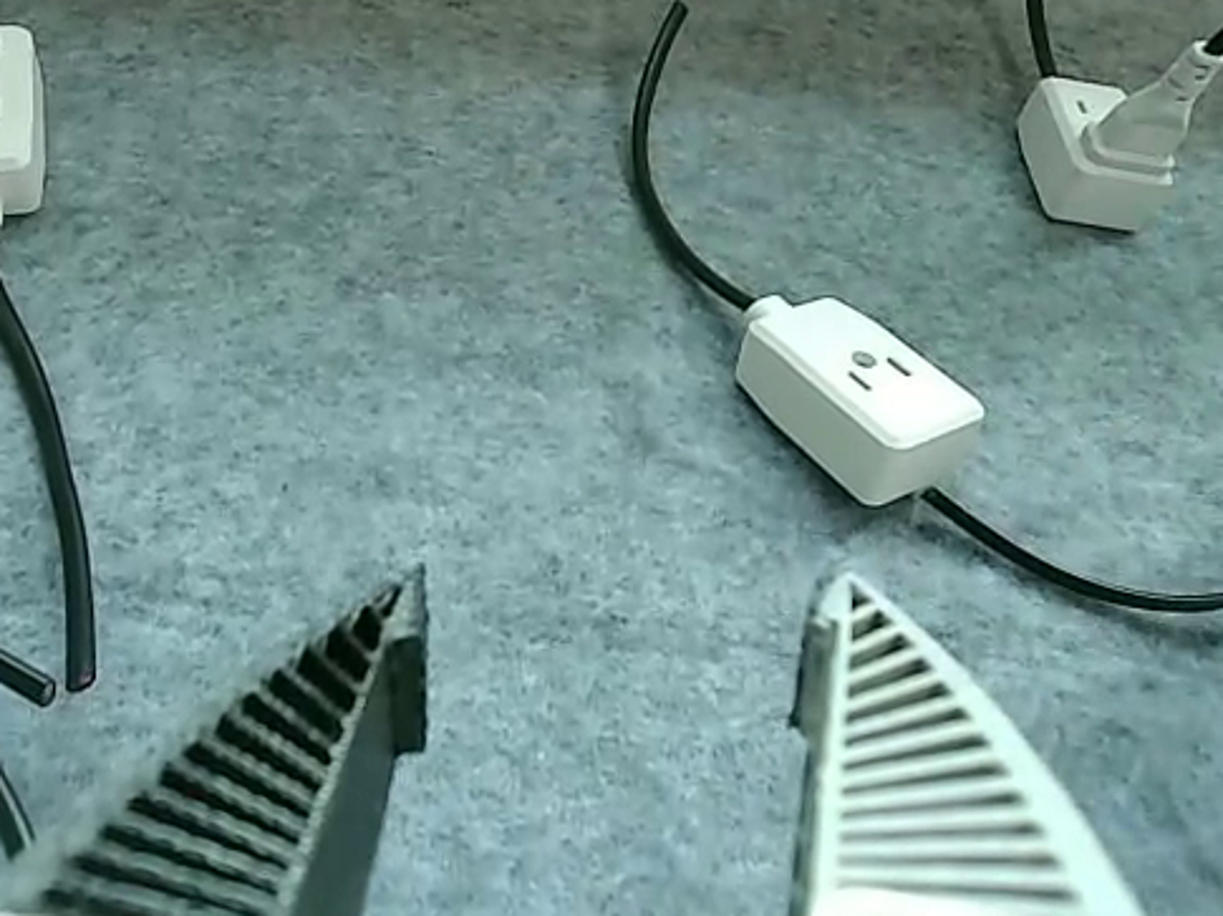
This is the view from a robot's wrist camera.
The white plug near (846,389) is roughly 3.4cm across.
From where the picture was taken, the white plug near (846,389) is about 24.2cm away.
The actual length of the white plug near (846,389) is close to 5.6cm.
